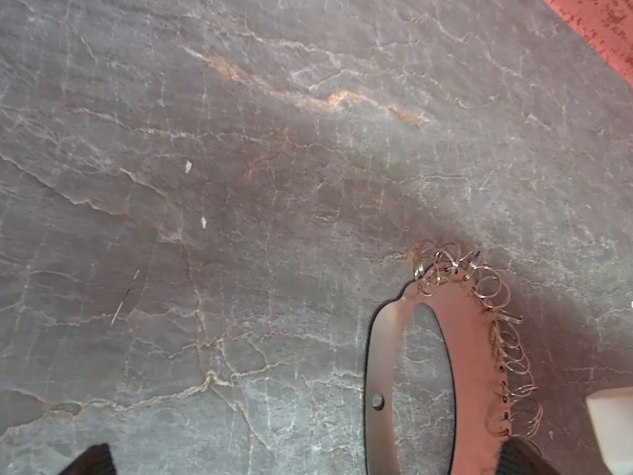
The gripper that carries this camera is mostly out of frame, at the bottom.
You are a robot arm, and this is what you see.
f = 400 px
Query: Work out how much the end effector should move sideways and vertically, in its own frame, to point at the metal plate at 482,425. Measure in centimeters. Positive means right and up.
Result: [11.7, -13.3]
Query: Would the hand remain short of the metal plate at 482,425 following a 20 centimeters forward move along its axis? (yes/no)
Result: No
